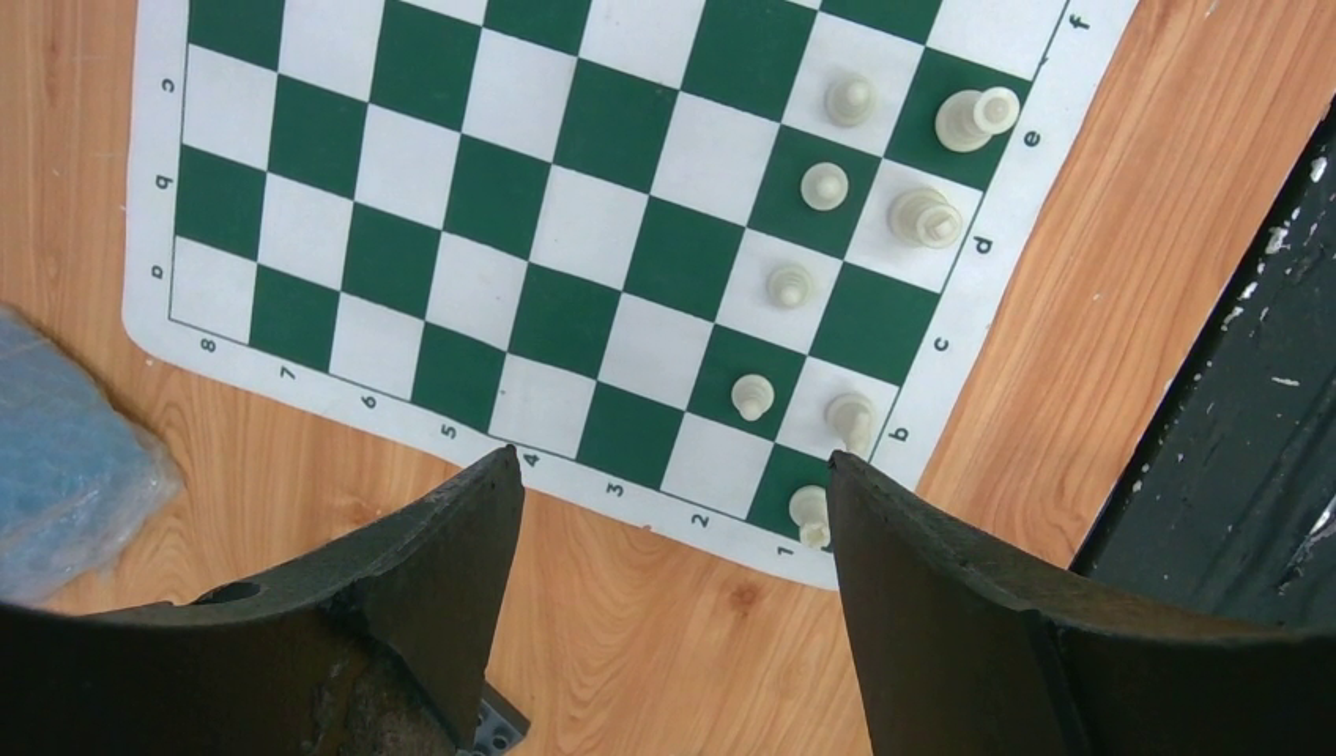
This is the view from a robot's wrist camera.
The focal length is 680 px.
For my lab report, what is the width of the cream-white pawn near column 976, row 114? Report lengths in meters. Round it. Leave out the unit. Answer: 0.02
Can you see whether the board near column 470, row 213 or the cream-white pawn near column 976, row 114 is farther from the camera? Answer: board
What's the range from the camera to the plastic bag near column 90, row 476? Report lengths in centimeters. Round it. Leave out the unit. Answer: 28
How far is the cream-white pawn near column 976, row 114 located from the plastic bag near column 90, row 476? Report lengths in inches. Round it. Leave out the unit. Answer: 14
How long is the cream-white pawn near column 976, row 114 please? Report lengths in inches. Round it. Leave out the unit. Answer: 1
